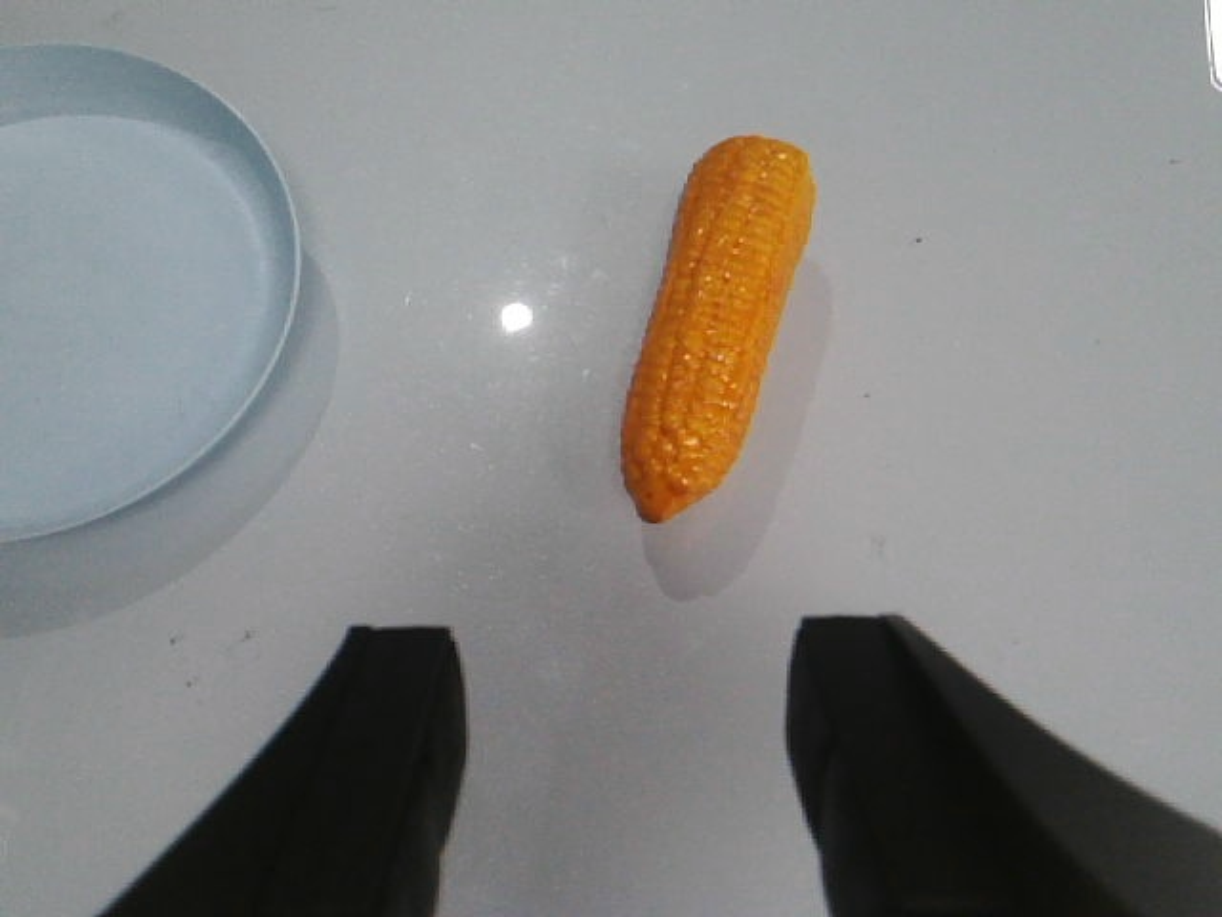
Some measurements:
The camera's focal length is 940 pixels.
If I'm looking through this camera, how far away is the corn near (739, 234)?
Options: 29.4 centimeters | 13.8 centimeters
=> 29.4 centimeters
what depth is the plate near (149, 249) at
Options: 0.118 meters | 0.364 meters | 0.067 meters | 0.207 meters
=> 0.364 meters
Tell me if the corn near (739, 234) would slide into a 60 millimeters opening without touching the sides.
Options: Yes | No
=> Yes
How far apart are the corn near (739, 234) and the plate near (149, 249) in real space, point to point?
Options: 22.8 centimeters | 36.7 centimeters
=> 22.8 centimeters
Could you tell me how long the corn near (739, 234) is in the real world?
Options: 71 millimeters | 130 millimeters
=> 130 millimeters
